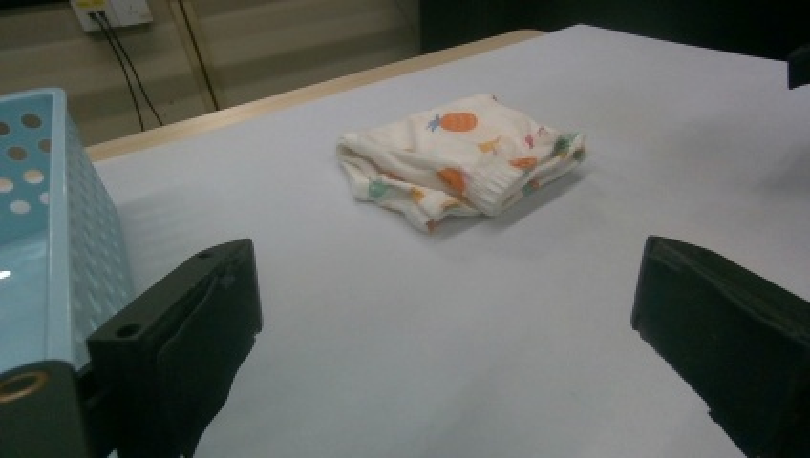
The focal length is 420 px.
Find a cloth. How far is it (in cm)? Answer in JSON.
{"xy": [453, 161], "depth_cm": 26.2}
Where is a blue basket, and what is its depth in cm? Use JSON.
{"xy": [65, 281], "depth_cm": 11.7}
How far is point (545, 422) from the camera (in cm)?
16.0
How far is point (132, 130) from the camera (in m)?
1.248
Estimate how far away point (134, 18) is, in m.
1.112
